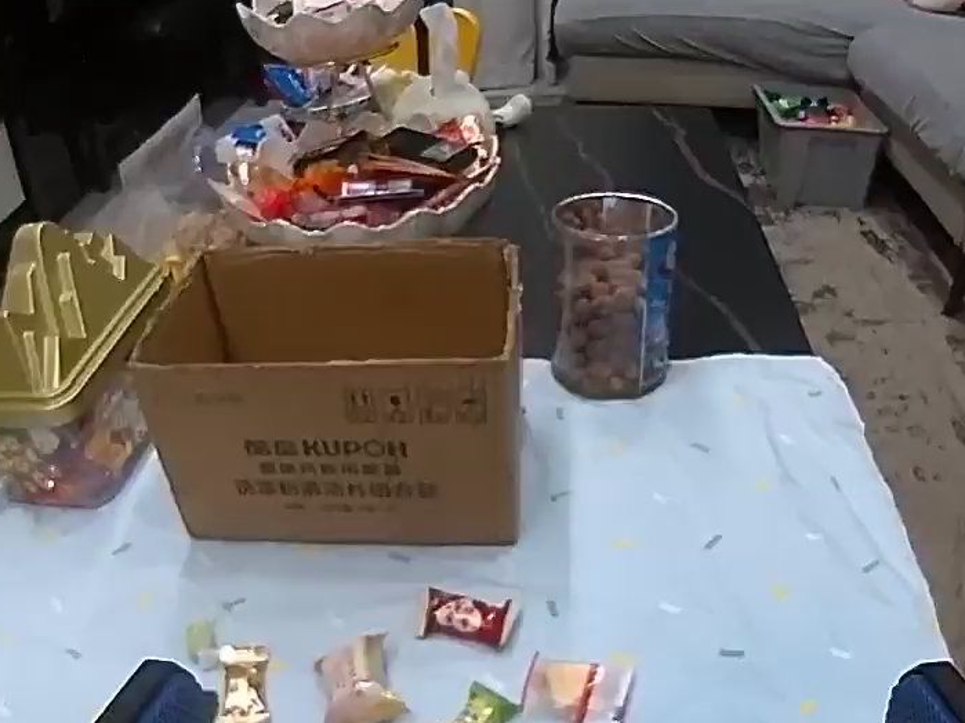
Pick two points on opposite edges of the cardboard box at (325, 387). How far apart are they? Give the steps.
Physical size ≈ 20.6 cm
Opposite edges: (325, 247), (325, 541)
Apparent size = 541 - 247 = 294 px
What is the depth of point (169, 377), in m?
0.468
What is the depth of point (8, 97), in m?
1.575
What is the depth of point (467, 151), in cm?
79.0
